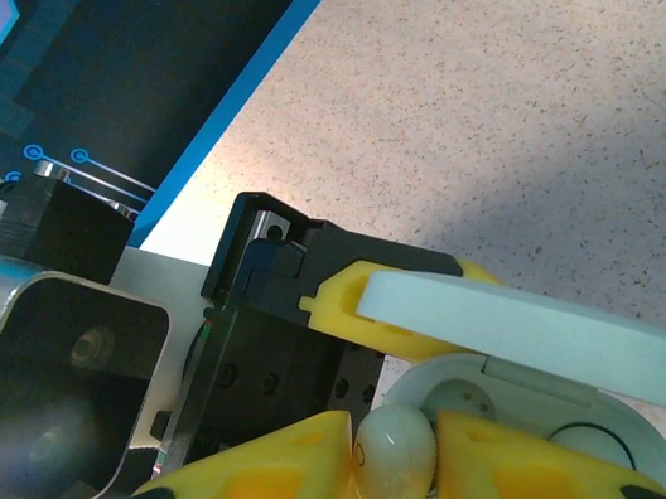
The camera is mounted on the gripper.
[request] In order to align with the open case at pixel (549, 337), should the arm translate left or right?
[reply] right
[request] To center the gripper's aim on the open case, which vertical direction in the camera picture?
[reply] up
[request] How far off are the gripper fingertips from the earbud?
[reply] 11 mm
